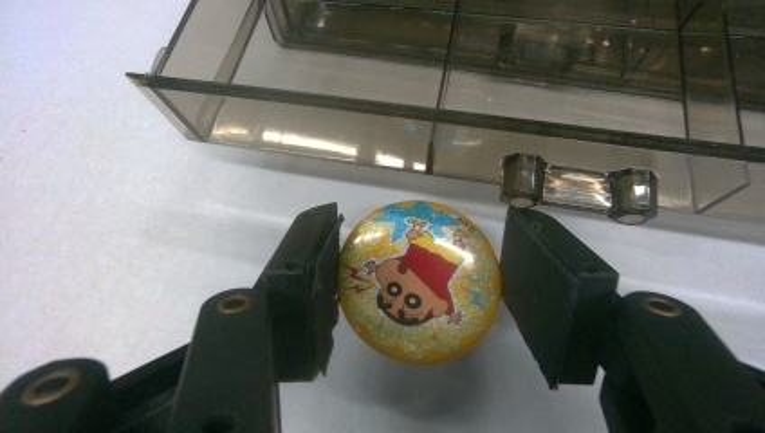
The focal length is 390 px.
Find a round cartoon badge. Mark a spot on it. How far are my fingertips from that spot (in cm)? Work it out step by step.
Where the fingertips would meet: pixel (413, 239), depth ≈ 11.2 cm
Round cartoon badge: pixel (421, 285), depth ≈ 8.5 cm
Ahead = object depth − fingertip depth = 8.5 − 11.2 = -2.7 cm
Right of the fingertips ≈ 0.0 cm
Down from the fingertips ≈ 0.8 cm
Total distance = √(ahead² + right² + down²) = √((-2.7)² + 0.0² + 0.8²) = 2.8 cm
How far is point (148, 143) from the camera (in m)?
0.164
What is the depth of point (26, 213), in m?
0.152
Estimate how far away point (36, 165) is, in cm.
16.2
